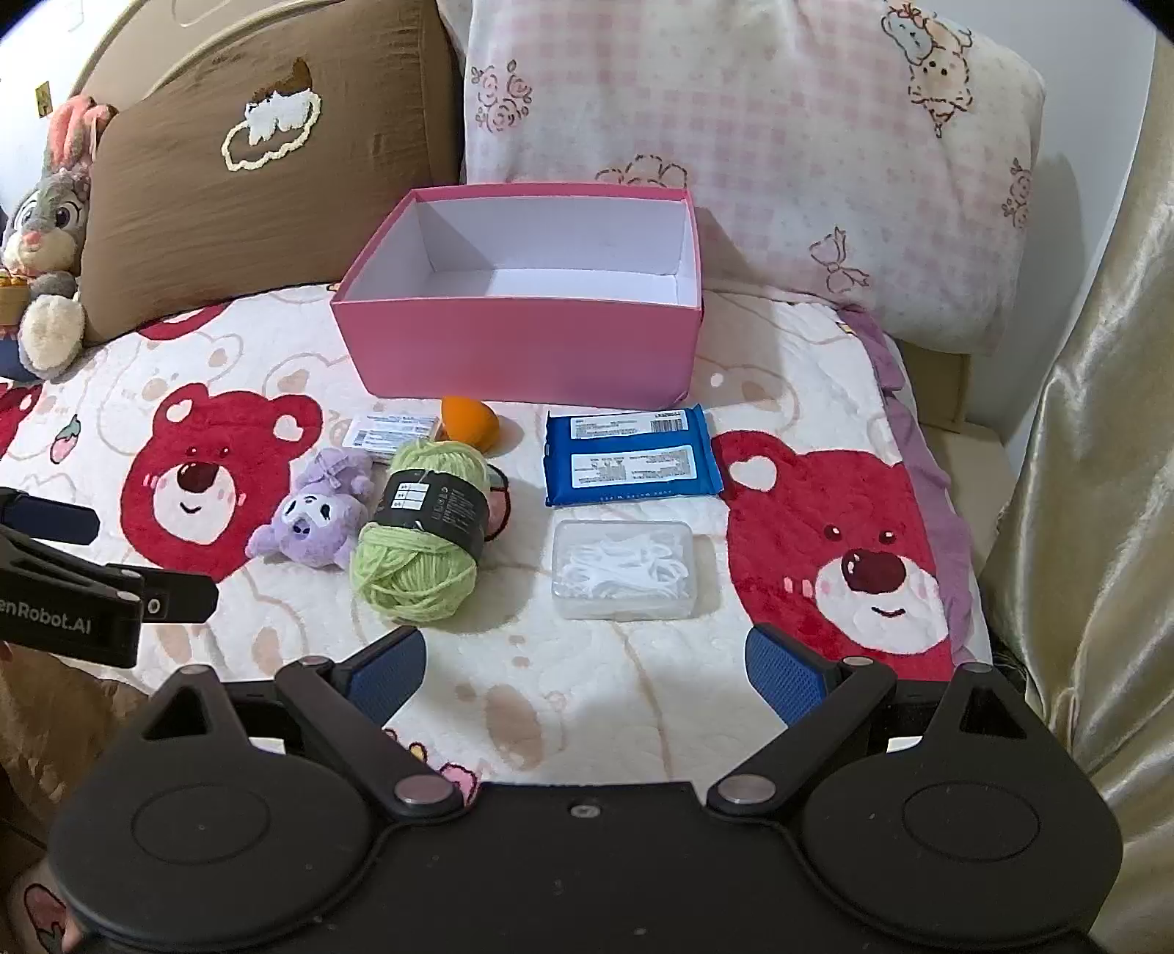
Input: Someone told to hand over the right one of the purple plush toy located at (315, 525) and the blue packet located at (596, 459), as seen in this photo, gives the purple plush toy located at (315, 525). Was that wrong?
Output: Yes.
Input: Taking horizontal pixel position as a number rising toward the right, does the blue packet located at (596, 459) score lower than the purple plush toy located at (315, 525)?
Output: No.
